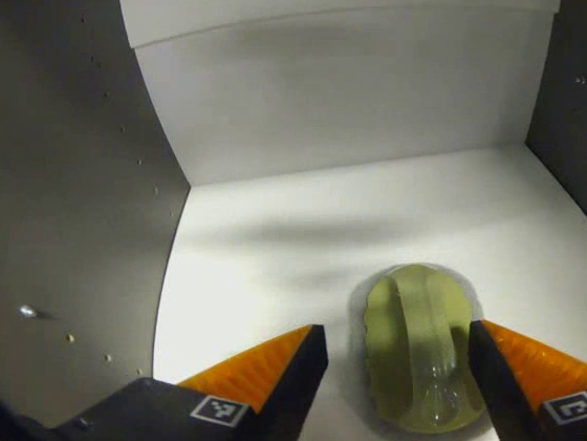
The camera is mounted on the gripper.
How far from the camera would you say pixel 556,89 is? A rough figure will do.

About 21 cm

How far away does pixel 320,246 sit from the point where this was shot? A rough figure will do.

About 27 cm

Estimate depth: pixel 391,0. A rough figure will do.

About 20 cm

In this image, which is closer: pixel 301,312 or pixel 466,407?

Pixel 466,407

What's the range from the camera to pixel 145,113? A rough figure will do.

About 26 cm

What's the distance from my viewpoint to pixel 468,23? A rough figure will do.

About 20 cm

